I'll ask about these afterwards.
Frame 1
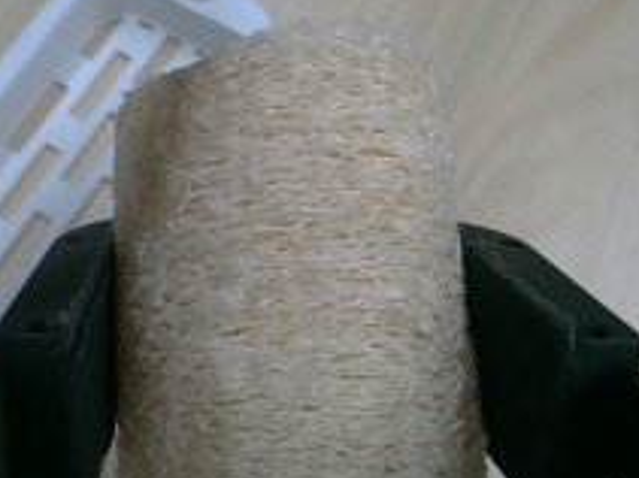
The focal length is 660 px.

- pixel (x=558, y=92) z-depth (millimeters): 181
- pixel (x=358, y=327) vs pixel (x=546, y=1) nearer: pixel (x=358, y=327)
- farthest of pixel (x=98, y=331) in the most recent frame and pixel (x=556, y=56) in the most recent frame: pixel (x=556, y=56) in the most recent frame
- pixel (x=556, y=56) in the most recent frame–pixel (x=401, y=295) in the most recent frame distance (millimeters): 138
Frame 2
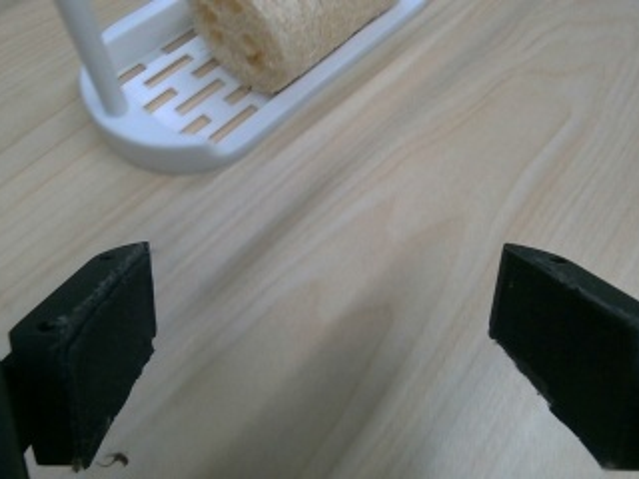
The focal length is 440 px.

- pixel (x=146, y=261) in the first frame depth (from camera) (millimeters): 72
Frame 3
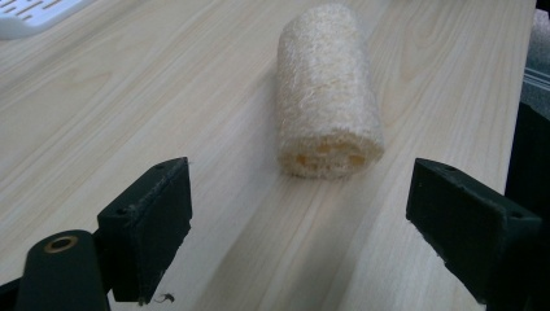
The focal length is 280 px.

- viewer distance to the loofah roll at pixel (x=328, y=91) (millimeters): 117
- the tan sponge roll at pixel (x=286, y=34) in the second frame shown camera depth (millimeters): 143
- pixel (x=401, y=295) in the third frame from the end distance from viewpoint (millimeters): 70
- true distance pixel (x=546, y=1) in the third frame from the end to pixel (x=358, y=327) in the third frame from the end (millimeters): 155
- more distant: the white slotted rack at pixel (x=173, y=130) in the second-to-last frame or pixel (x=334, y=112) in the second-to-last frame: pixel (x=334, y=112) in the second-to-last frame
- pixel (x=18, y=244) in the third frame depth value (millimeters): 127
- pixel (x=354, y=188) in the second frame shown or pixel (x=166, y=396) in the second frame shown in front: pixel (x=166, y=396) in the second frame shown
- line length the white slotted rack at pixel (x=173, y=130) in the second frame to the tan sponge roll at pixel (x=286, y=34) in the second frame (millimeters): 49
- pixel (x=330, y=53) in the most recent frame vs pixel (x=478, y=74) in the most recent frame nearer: pixel (x=330, y=53) in the most recent frame
